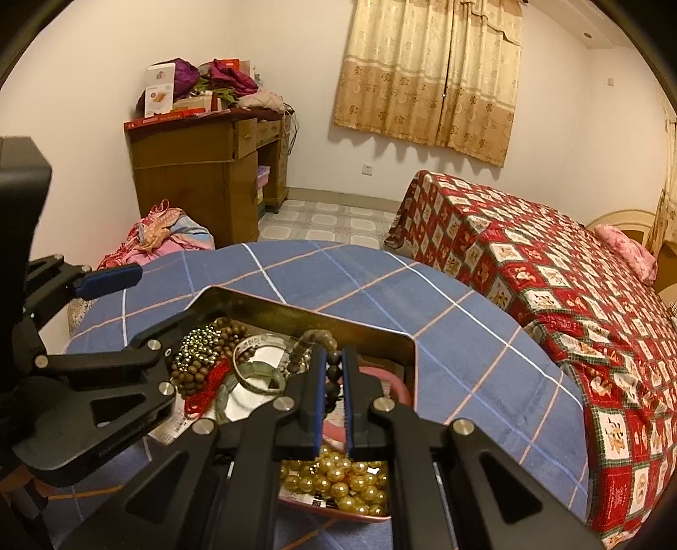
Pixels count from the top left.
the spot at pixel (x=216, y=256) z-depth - 34 cm
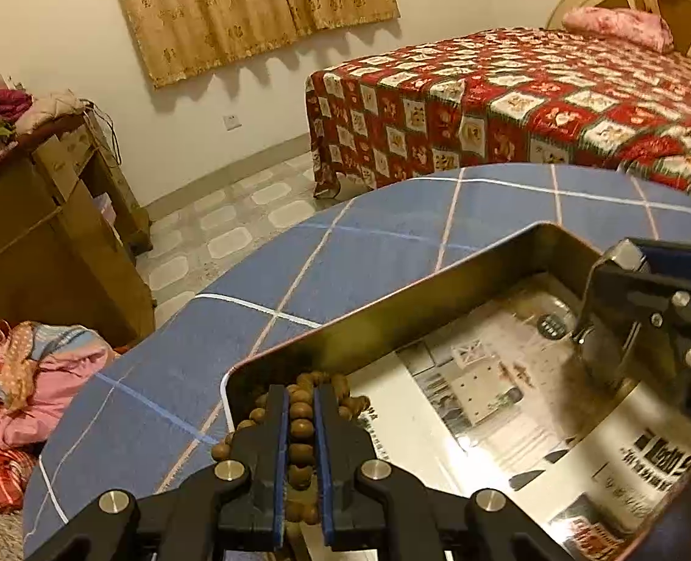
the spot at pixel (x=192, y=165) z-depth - 196 cm
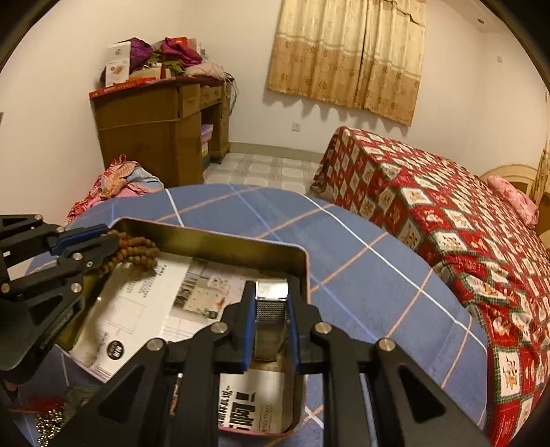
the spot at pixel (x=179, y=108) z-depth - 83 cm
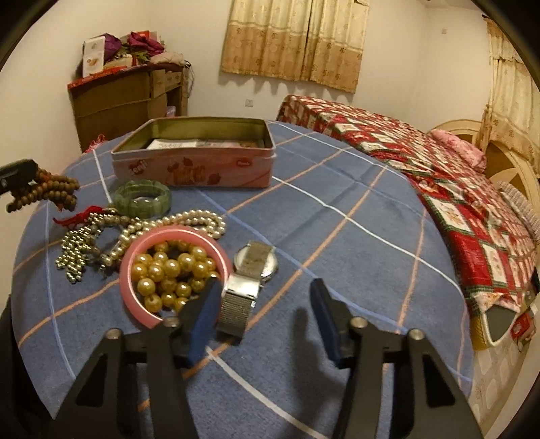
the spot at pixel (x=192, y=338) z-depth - 7 cm
